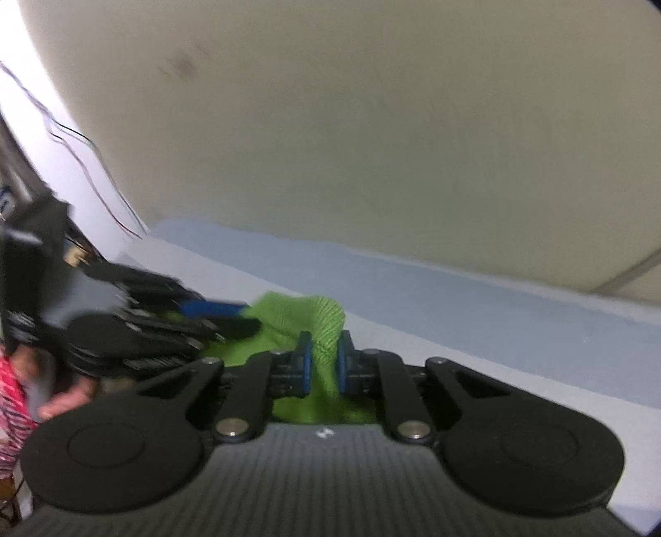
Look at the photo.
In camera coordinates, the spot at [457, 347] has a depth of 188 mm.
The camera's distance to the spot at [116, 305] comes out to 196 mm.
The actual distance between the spot at [399, 231] and the spot at [300, 30] is close to 227 mm.
Seen from the camera, of the spot at [399, 231] and the spot at [447, 415] the further one is the spot at [399, 231].
